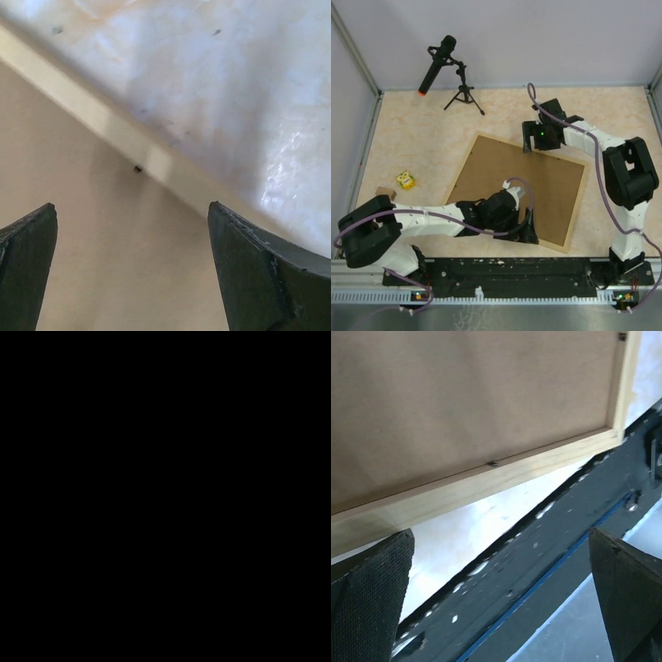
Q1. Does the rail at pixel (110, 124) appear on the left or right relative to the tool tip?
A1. Left, no doubt.

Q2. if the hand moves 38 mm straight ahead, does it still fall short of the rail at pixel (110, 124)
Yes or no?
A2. yes

